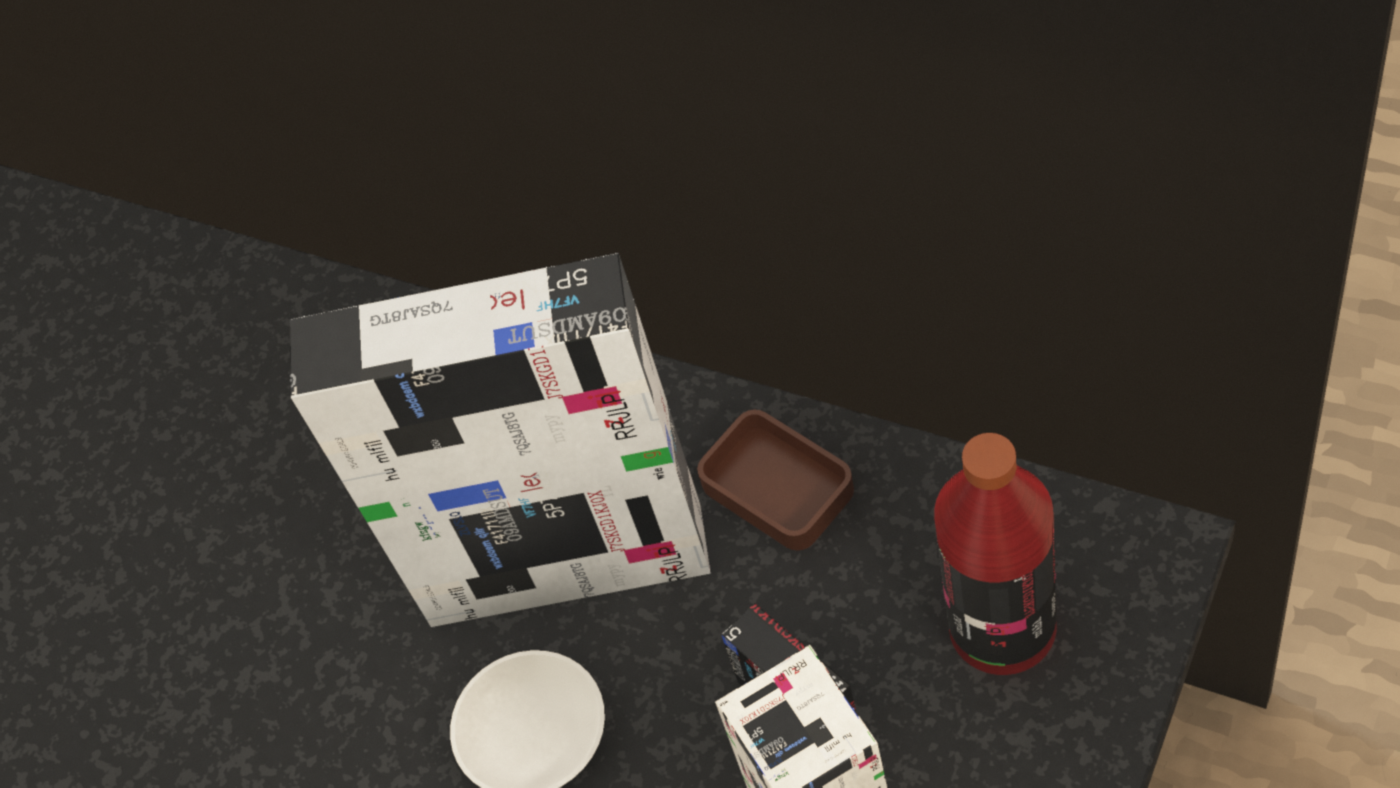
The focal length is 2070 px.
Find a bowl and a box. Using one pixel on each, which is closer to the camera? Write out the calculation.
Bowl: pixel (527, 722), depth ≈ 136.8 cm
Box: pixel (504, 439), depth ≈ 123.6 cm
Compare the depths: 123.6 < 136.8
Closer to the camera: box
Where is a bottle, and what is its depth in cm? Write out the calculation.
Pixel: (997, 559)
Edge pixels: (939, 557), (1054, 550)
Size in the image = √((1054 - 939)² + (557 - 550)²) = 115 px
True size ≈ 6.8 cm
Distance = focal length · true size / size in the image = 2070 · 6.8 / 115 = 122.4 cm
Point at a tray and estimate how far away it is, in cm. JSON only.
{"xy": [776, 479], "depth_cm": 143.7}
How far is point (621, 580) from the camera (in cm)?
140.1
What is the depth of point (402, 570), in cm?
135.1
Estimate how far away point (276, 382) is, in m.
1.55
